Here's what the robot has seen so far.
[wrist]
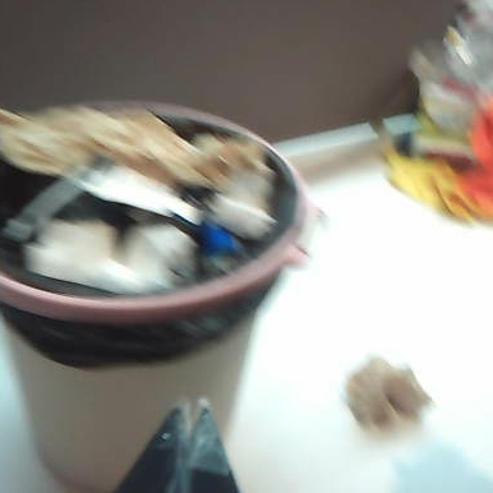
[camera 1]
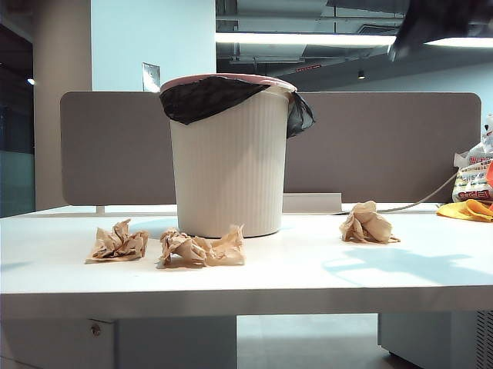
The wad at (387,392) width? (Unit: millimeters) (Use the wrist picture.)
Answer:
76 mm
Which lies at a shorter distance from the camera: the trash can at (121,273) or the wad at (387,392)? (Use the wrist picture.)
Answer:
The trash can
